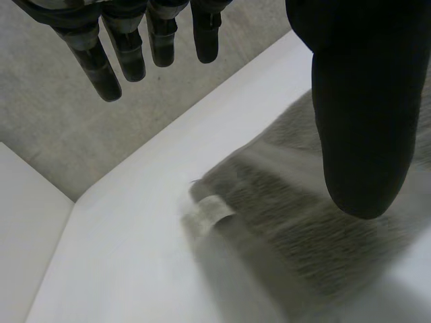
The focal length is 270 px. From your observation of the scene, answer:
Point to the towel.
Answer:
(282, 223)

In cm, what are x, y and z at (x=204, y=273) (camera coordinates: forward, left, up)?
(21.2, 0.9, -8.9)

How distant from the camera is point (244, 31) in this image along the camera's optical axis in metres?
0.651

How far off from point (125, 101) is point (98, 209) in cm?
26.7

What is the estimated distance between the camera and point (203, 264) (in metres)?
0.221

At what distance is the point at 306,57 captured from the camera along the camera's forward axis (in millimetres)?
475

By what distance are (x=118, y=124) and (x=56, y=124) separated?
0.135m

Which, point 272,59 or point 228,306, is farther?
point 272,59

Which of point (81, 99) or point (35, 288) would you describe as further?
point (81, 99)

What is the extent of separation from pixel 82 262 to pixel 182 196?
17.3 cm

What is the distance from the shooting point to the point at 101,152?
645 millimetres

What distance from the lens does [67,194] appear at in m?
0.648

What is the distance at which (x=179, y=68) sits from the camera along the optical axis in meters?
0.634

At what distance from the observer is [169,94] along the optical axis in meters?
0.647

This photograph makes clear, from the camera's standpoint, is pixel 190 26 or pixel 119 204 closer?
pixel 119 204

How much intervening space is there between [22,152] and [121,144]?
21.5 centimetres

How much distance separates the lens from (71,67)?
0.568 metres

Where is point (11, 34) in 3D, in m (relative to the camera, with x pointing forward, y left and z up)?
(0.520, 0.406, 0.256)
